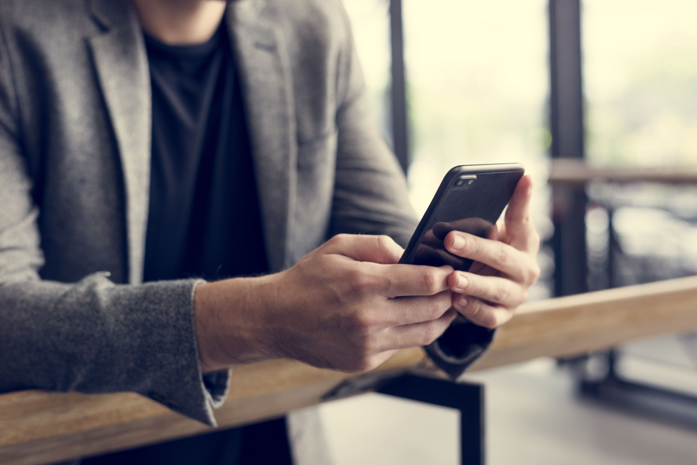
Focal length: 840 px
- Which is closer: the blazer cuff at [187, 367], the black t-shirt at [200, 167]? Answer in a sentence.
- Pretty sure it's the blazer cuff.
- Tell me the width of the black smartphone at [462, 210] in the real world. Tell me briefly.
- Probably around 2.3 inches.
